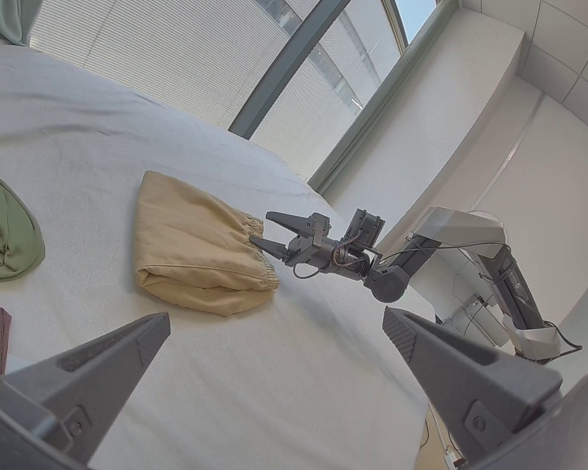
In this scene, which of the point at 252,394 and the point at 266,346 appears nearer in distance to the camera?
the point at 252,394

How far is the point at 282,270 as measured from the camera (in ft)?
1.587

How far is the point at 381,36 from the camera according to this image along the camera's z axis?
1.482 metres

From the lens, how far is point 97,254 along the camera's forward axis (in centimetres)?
21.9

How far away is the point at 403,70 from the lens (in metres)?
1.654

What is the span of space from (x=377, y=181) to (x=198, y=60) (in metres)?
1.717

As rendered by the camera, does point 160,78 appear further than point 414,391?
Yes

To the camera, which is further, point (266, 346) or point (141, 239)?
point (266, 346)

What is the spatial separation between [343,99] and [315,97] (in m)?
0.350

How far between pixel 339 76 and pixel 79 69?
1.712 m

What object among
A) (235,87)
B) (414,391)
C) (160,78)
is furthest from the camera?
(235,87)

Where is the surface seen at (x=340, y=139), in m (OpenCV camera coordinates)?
(0.458, -0.906, 2.070)

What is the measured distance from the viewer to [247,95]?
4.246ft

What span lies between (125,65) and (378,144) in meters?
2.013

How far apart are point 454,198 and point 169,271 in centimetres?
276.5

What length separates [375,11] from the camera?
1267 millimetres

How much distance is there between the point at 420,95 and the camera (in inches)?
68.26

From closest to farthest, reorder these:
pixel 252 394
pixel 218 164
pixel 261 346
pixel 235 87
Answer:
pixel 252 394
pixel 261 346
pixel 218 164
pixel 235 87

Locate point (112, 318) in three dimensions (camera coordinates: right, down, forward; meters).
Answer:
(-0.182, 0.093, 0.190)

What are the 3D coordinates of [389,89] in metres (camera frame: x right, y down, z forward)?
(0.888, -1.258, 1.725)

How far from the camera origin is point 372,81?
1811 millimetres

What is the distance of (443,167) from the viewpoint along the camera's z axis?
175.5 cm

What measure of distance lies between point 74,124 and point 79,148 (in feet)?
0.318
